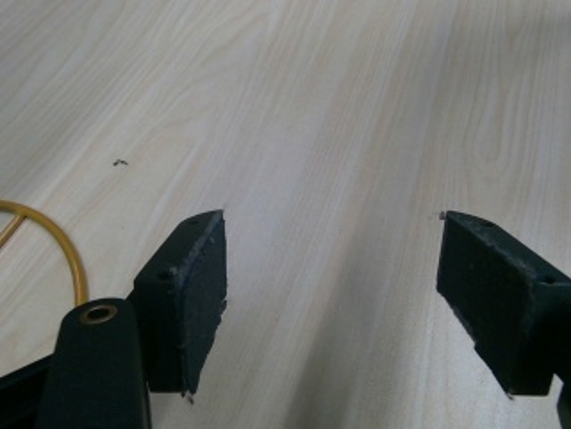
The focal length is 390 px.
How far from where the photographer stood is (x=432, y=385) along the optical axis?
5.96 inches

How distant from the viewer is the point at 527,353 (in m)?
0.071

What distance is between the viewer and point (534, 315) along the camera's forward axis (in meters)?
0.069

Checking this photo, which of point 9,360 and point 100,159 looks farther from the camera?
point 100,159

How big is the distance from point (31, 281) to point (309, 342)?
0.448 ft

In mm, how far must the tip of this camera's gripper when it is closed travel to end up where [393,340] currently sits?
73

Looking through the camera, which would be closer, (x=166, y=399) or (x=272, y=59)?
(x=166, y=399)

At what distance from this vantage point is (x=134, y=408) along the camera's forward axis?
0.049m

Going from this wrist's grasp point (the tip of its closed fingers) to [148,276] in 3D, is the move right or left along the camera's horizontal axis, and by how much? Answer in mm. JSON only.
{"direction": "left", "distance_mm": 39}

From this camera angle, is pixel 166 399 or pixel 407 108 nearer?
pixel 166 399

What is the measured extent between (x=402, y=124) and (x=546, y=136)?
3.10 inches

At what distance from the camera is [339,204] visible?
0.197m

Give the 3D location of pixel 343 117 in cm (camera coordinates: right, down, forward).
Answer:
(3.4, -5.7, 22.6)

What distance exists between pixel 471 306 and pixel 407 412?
82 mm

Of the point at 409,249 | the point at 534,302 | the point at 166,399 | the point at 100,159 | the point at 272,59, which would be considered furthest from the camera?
the point at 272,59

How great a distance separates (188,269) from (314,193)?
132 mm

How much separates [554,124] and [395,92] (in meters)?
0.090

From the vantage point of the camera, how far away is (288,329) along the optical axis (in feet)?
0.550

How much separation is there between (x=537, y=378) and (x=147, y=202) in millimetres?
185

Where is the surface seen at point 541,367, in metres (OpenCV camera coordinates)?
(0.049, 0.029, 0.071)

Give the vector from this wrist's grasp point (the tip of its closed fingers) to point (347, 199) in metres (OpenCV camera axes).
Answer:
(0.018, -0.015, 0.085)

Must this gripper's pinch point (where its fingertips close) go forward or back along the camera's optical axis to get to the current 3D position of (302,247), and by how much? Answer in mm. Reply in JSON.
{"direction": "forward", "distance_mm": 74}

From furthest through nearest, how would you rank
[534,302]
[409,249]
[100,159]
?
[100,159] → [409,249] → [534,302]

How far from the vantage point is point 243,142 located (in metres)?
0.223

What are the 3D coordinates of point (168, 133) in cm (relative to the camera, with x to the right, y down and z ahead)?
(-6.9, -4.8, 23.1)

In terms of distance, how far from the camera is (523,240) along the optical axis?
0.178 metres

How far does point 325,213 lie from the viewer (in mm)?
195
